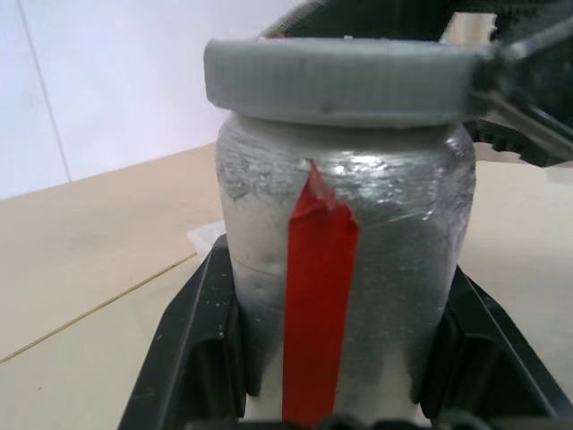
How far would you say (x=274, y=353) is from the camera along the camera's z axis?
6.4 cm

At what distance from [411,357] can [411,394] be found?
1.1cm

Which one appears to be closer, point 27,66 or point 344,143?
point 344,143

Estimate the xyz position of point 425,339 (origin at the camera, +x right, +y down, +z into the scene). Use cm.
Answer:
(2.5, 2.2, 6.3)

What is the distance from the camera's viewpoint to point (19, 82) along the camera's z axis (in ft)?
1.58

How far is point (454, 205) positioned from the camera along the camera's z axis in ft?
0.18

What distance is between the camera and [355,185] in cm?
5.3

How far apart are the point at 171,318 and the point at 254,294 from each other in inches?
0.62

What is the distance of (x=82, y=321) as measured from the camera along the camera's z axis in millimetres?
229

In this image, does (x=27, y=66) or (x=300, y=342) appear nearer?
(x=300, y=342)

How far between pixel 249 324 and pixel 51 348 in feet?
0.66

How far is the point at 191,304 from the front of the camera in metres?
0.07

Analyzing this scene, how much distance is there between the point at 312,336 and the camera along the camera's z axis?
58mm

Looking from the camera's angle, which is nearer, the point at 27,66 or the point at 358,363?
the point at 358,363

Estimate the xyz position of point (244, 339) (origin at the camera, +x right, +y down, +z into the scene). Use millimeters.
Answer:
(-8, 23, 67)

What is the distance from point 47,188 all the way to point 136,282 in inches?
14.67

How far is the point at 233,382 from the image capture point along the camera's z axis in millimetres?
62

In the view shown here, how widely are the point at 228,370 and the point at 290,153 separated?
3.8cm

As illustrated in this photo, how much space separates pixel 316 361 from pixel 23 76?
60.5 centimetres

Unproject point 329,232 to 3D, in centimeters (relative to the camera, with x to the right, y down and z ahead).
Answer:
(0.6, 0.2, 5.4)

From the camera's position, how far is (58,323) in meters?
0.23
